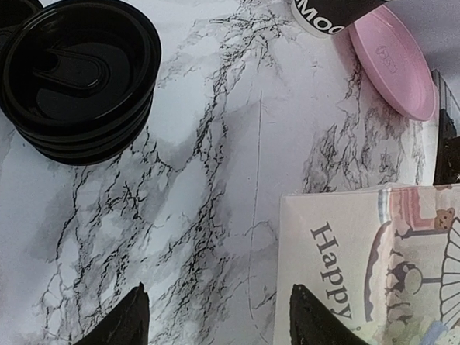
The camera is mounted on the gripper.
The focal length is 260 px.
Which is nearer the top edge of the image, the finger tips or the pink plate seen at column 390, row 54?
the pink plate seen at column 390, row 54
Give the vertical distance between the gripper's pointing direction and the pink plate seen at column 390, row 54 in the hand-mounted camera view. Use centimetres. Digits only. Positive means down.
-10.8
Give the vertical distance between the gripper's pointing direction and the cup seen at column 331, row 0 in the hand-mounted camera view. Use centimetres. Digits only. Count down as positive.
-14.7
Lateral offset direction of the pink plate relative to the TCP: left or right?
right
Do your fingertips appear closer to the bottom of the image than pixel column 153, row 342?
no
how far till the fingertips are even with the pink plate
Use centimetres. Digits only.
28.8
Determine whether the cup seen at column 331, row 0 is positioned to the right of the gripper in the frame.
yes
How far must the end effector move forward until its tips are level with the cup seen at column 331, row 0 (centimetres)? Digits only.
18.9
